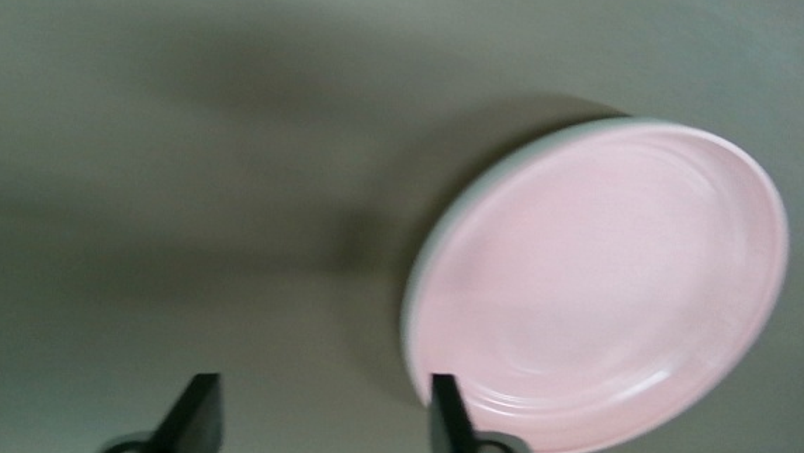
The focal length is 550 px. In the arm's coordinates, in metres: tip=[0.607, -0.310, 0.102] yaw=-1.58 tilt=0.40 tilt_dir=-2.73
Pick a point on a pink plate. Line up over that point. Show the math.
Pink plate: at (600, 279)
Spot straight below the gripper: (297, 228)
Error right in the picture: about 0.158 m
Error up in the picture: about -0.045 m
Picture right, in the arm's axes = (cos(yaw), sin(yaw)) = (cos(-1.58), sin(-1.58)) = (-0.009, -1.000)
Picture up, in the arm's axes = (-sin(yaw), cos(yaw)) = (1.000, -0.009)
Move = error right * picture right + error up * picture up = 0.158 * (-0.009, -1.000) + (-0.045) * (1.000, -0.009) = (-0.046, -0.158) m
Goal = tip + move = (0.607, -0.310) + (-0.046, -0.158) = (0.561, -0.468) m
Distance to move = sqrt((-0.046)^2 + (-0.158)^2) = 0.165 m
Lined up already (within 0.02 m)? 0.165 >= 0.02, so no
